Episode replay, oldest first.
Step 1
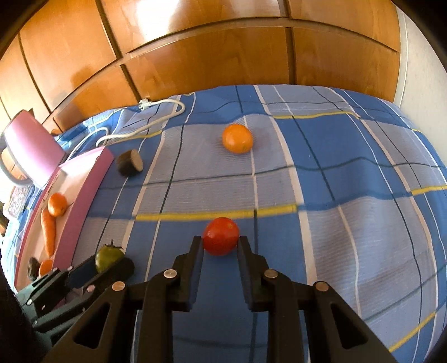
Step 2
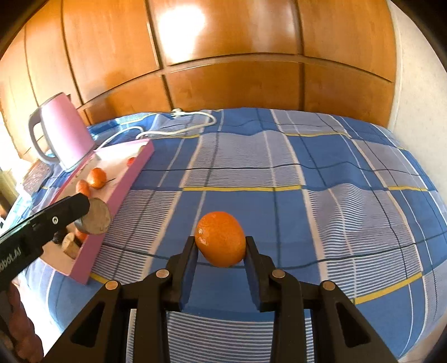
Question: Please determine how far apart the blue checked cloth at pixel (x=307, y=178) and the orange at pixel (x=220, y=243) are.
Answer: 0.180 m.

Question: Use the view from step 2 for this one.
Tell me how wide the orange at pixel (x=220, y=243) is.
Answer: 0.030 m.

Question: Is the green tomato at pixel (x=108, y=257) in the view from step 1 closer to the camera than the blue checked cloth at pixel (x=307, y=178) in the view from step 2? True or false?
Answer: True.

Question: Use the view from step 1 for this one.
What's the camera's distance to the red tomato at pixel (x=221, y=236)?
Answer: 0.113 m.

